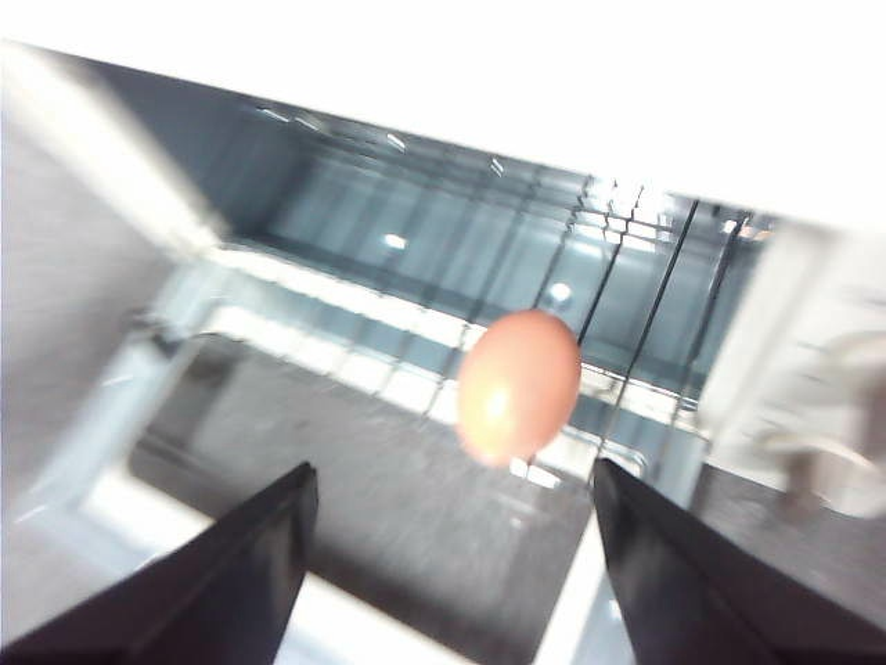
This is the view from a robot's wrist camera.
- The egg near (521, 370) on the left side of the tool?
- no
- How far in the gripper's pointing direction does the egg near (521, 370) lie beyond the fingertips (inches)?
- 4.4 in
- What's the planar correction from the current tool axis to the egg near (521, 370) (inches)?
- right: 1.0 in, then down: 1.1 in
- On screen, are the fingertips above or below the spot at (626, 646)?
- above
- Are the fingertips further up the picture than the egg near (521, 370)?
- no
